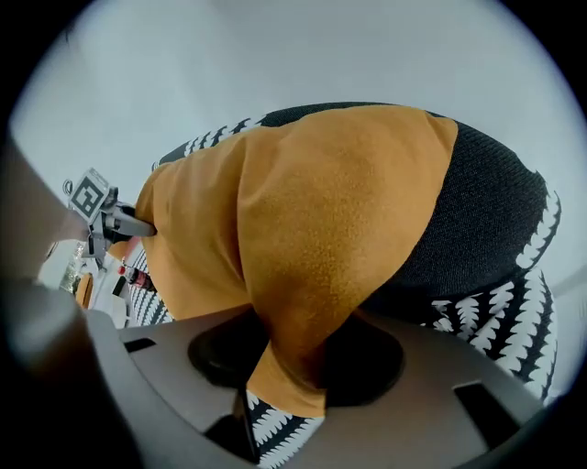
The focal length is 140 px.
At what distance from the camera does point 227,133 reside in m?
0.21

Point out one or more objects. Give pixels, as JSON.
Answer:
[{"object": "pillow", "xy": [321, 211]}]

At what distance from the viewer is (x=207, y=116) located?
237 mm

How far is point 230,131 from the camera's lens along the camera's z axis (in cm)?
21.1

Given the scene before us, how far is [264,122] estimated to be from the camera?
6.90 inches

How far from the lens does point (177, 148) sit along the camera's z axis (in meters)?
0.34

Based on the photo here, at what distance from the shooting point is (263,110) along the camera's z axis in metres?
0.19

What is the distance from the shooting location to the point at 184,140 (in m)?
0.34

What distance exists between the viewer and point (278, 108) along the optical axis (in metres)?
0.18
